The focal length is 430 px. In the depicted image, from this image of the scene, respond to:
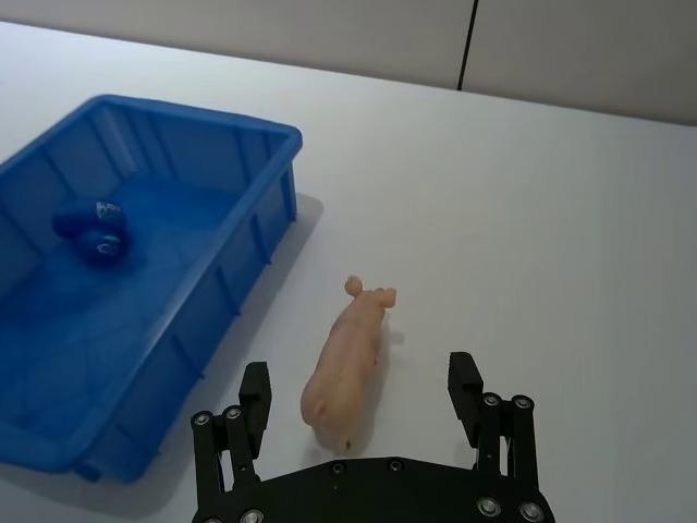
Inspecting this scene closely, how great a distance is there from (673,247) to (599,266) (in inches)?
2.52

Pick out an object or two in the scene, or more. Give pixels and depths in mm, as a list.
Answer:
- pale pink doll (346, 361): 214 mm

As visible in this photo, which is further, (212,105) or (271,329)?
(212,105)

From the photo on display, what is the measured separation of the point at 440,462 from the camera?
0.228 meters

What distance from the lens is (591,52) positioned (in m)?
0.417

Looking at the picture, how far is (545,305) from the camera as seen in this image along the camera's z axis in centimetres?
29.1

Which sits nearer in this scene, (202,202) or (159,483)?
(159,483)

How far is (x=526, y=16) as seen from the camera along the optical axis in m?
0.413

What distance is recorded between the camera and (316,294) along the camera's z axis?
301mm

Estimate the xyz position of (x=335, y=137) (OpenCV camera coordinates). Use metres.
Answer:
(-0.010, -0.123, 0.425)

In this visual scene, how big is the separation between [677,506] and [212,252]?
0.884 feet

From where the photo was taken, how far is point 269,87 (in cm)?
48.7

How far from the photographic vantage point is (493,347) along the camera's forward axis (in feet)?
0.892

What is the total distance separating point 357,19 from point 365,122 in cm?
12.7

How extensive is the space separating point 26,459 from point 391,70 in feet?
1.580

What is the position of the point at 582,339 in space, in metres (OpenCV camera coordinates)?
(0.152, 0.050, 0.274)

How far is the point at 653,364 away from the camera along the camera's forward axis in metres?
0.261

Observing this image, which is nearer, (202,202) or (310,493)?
(310,493)
